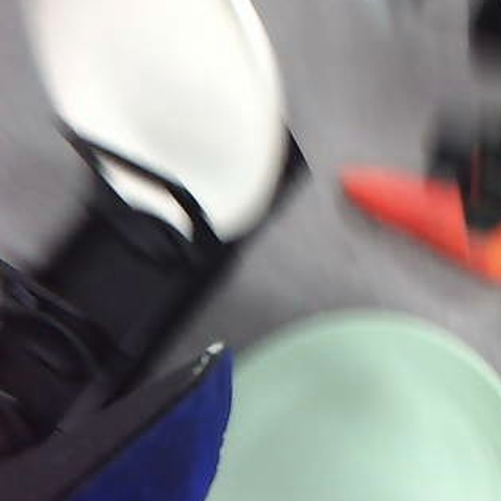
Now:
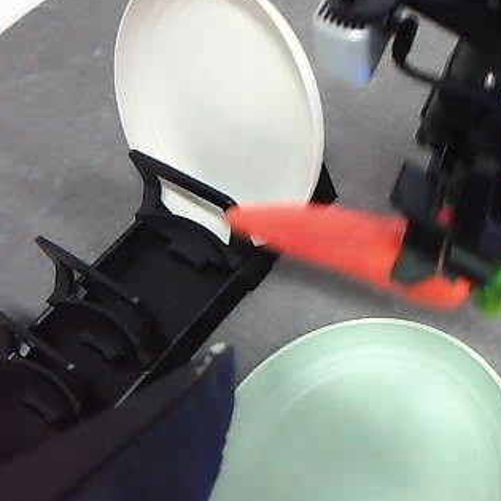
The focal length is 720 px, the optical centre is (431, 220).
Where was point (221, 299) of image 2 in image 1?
[182, 300]
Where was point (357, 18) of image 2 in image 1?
moved
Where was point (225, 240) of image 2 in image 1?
[182, 231]
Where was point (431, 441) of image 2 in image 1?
[427, 458]
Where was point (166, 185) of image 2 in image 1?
[111, 170]
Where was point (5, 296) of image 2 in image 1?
out of view
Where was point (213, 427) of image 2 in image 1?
on the gripper
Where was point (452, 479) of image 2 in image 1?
out of view
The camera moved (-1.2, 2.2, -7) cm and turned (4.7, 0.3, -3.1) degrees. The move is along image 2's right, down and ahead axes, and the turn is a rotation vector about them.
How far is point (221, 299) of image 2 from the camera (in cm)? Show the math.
Match in image 1: (182, 300)
Lens distortion: small
With the camera's turn undone = (182, 300) rotated by (-4.7, -0.3, 3.1) degrees = (169, 347)
Shift in x = 169 − 221 = -52 px
Pixels from centre = 169 − 431 = -262 px
Depth = (focal length × move right − pixels from centre × move ahead) ÷ shift = (720 × (-1.2) − (-262) × (-7)) ÷ (-52) = (-864 − 1834) ÷ (-52) = -2698 ÷ (-52) = 51.9 cm
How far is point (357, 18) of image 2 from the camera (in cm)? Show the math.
Match in image 1: it moved, so can't triangulate
Estimated depth ≈ 28.7 cm
